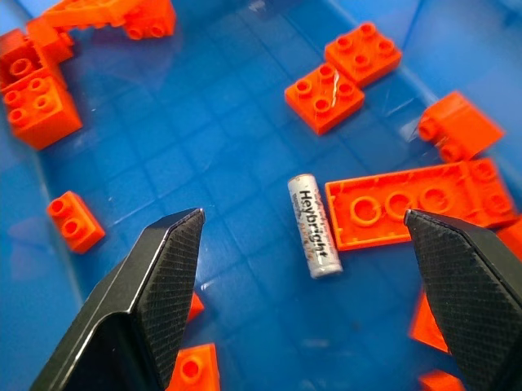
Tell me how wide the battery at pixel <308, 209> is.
12 mm.

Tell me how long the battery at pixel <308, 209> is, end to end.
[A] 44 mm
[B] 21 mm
[A]

